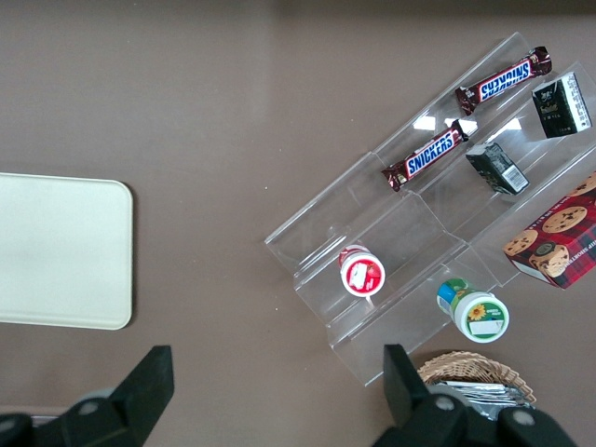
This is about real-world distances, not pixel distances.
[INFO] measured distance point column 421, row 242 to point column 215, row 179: 35 cm
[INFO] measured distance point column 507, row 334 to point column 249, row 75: 59 cm
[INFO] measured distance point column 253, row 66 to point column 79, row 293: 48 cm
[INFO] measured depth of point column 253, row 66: 58 cm
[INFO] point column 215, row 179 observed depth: 61 cm
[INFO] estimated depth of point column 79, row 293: 64 cm
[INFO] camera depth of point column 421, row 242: 61 cm
